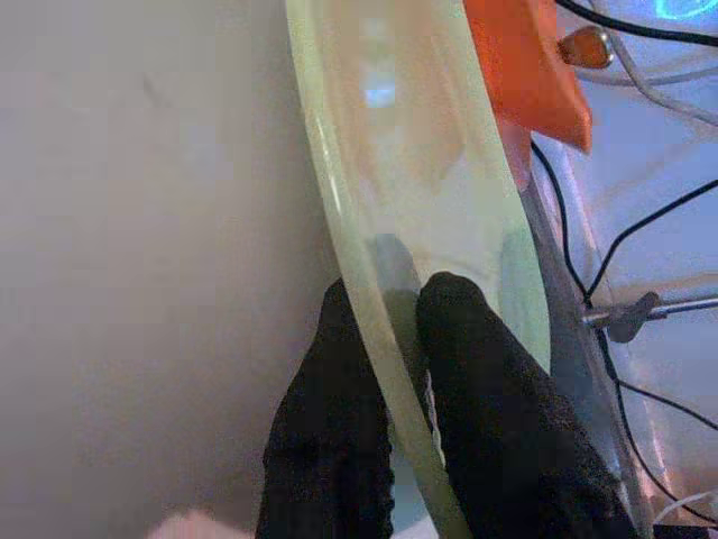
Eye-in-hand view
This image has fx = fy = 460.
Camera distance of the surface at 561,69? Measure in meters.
0.246 m.
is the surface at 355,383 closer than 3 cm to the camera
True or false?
False.
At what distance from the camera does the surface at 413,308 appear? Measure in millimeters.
86 mm.
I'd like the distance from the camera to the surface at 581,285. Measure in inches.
21.4 in.
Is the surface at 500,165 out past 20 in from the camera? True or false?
False.
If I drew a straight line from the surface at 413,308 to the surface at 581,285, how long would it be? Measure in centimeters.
52.0 cm.
